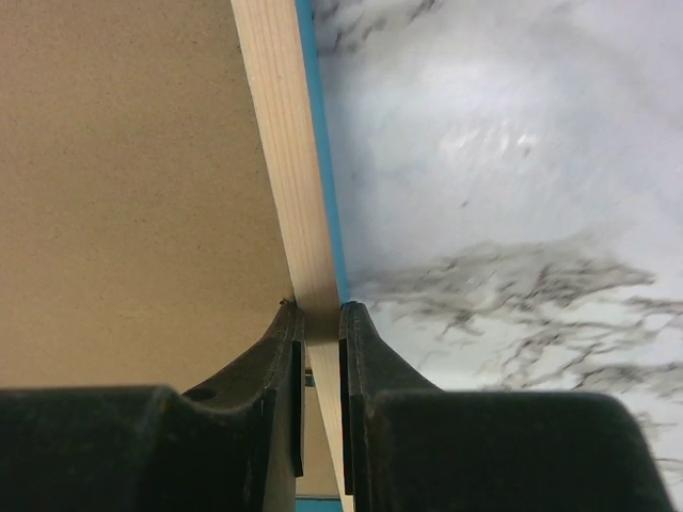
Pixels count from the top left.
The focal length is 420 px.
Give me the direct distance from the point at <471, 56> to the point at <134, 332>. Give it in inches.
~6.6in

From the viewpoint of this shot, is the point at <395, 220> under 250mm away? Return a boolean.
True

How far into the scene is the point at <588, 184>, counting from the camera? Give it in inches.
Around 5.1in.

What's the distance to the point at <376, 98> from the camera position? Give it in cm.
The camera is 12.1cm from the point at <376, 98>.

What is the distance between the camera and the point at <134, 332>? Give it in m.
Estimated at 0.180m.

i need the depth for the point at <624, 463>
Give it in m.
I'd say 0.030m.

